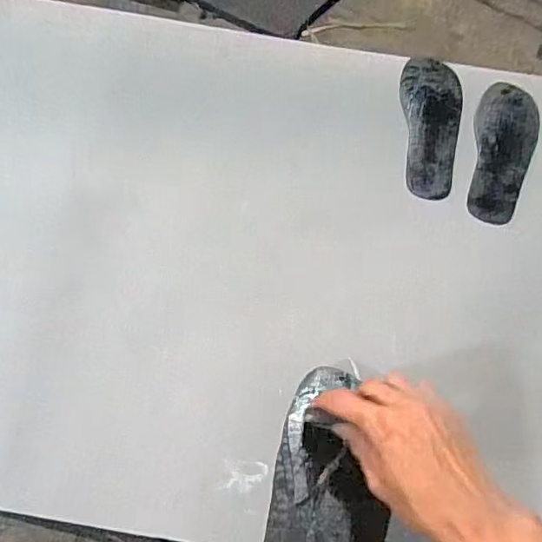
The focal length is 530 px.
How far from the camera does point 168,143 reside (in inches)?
28.78

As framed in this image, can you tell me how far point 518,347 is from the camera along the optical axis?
0.61 m

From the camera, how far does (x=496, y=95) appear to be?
2.542 feet

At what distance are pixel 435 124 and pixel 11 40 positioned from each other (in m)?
0.63

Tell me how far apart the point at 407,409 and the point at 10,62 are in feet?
2.43

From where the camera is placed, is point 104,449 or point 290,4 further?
point 290,4

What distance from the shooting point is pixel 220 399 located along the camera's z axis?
558 mm

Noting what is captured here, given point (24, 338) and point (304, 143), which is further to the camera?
point (304, 143)

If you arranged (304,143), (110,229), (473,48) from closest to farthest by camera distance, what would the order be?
(110,229)
(304,143)
(473,48)

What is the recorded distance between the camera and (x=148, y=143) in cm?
73.0

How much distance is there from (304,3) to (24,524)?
85.3 cm

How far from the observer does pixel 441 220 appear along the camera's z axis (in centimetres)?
71.5

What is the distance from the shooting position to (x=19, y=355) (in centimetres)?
60.0

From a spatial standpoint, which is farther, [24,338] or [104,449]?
[24,338]

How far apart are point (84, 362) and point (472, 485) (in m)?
0.42

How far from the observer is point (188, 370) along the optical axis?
57.9 cm

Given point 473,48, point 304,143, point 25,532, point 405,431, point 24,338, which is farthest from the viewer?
point 473,48

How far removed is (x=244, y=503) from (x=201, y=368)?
0.15 meters

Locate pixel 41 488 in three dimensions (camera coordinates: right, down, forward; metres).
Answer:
(-0.232, 0.220, 0.533)

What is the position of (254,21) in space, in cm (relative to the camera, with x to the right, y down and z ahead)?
(-2.9, -43.5, 92.1)

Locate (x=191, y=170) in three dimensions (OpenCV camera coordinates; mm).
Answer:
(-108, -136, 719)

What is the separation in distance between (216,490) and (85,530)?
0.14 metres

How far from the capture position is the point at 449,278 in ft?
2.17
